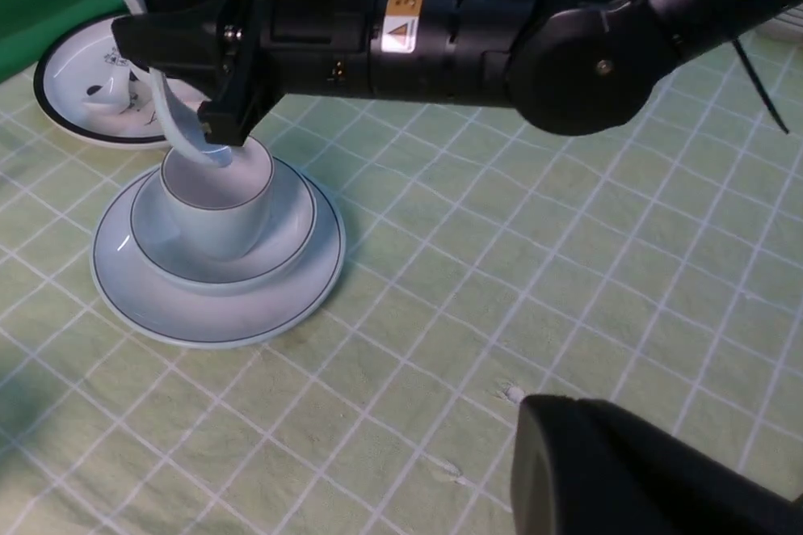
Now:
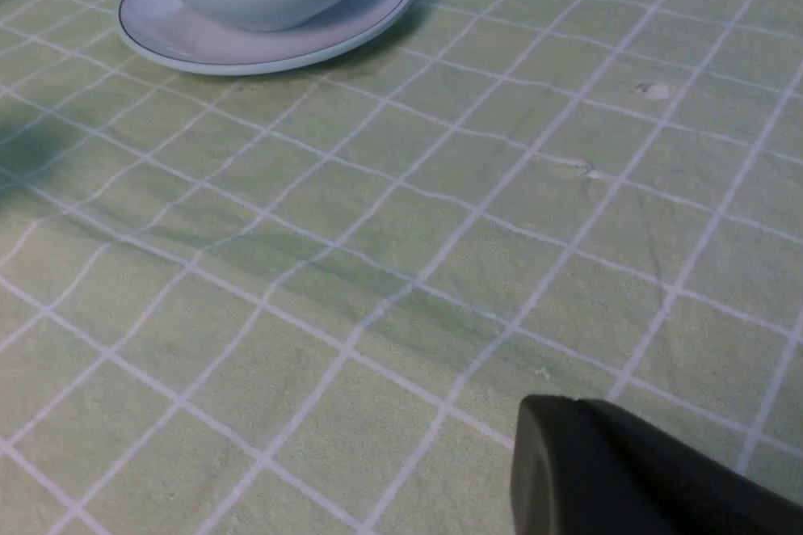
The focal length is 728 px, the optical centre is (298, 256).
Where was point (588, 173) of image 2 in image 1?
[457, 479]
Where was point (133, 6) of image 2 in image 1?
[105, 247]
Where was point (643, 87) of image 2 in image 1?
[505, 388]
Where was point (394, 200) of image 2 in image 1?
[315, 493]
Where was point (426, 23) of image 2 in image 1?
[348, 284]
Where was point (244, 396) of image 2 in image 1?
out of view
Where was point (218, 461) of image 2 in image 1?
out of view
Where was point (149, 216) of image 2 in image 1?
[124, 493]
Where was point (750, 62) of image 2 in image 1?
[585, 368]
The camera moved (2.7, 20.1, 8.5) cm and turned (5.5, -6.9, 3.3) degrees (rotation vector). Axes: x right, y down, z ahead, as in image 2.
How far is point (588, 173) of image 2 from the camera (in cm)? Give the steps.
In image 1: (457, 479)
Lens distortion: small
With the camera's turn undone = (457, 479) rotated by (-5.5, 6.9, -3.3) degrees = (575, 555)
Parallax in y = 555 − 173 = 382 px
Pixels from centre = 555 − 256 = 299 px
Depth = (focal length × move down − pixels from centre × move ahead) / parallax = (728 × 20.1 − 299 × 8.5) / 382 = (14632.8 − 2541.5) / 382 = 12091.3 / 382 = 31.7 cm
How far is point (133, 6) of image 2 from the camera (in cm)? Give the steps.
In image 1: (105, 247)
Lens distortion: small
With the camera's turn undone = (105, 247) rotated by (-5.5, 6.9, -3.3) degrees = (198, 325)
Parallax in y = 325 − 6 = 319 px
Pixels from centre = 325 − 256 = 69 px
Depth = (focal length × move down − pixels from centre × move ahead) / parallax = (728 × 20.1 − 69 × 8.5) / 319 = (14632.8 − 586.5) / 319 = 14046.3 / 319 = 44.0 cm
